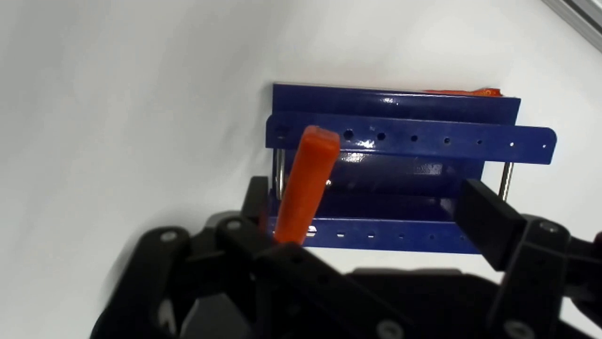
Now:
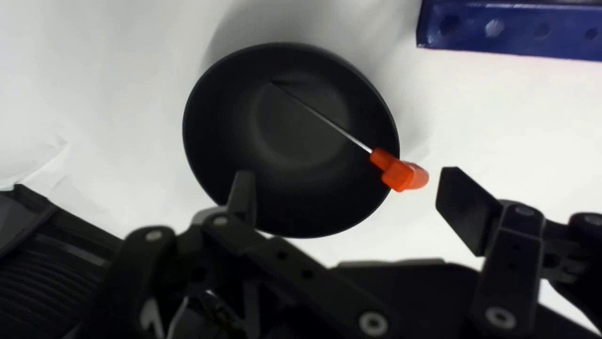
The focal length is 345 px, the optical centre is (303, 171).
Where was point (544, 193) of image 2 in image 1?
out of view
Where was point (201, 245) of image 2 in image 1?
on the gripper
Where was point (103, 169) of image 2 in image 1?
out of view
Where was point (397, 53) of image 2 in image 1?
hidden
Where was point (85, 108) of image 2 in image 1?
out of view
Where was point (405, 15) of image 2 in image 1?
hidden
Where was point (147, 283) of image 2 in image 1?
on the gripper
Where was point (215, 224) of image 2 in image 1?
on the gripper
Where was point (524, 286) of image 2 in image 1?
on the gripper
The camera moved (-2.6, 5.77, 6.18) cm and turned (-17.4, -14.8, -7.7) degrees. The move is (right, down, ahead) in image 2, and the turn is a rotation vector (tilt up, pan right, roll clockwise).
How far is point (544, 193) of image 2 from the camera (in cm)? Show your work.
Same point in image 1: out of view, so can't triangulate
Depth by eye: about 21.5 cm
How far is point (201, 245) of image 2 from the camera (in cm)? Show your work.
Same point in image 1: it moves with the camera, so can't triangulate
Depth by eye: about 10.6 cm
